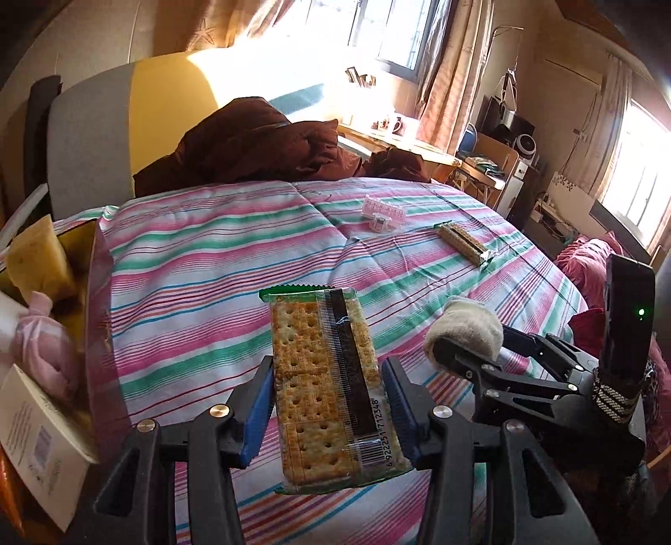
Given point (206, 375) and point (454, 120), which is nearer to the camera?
point (206, 375)

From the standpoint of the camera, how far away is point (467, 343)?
0.157m

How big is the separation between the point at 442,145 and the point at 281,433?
181.7 centimetres

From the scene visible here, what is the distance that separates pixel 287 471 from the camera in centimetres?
7.8

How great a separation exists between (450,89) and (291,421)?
73.10 inches

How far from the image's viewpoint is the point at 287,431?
89 millimetres

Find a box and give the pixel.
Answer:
(50, 336)

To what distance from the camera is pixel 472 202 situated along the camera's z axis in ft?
2.009

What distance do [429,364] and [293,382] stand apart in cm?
14.2

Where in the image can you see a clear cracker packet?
(319,369)

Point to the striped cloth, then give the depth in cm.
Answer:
(201, 268), 23.0 cm

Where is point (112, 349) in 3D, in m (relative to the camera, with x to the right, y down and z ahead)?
(-0.167, 0.043, 0.142)

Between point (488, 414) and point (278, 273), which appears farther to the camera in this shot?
point (278, 273)

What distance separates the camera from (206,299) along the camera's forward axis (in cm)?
20.6

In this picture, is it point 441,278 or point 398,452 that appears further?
point 441,278

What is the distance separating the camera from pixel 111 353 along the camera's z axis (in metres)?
0.140

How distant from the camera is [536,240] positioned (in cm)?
193.2

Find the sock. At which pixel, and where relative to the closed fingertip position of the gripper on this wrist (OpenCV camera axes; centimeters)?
(464,331), offset (9.3, -0.8, 3.0)

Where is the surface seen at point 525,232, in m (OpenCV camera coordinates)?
(1.996, -0.626, 2.022)

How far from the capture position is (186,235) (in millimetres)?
265

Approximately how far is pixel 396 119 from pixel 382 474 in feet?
4.961
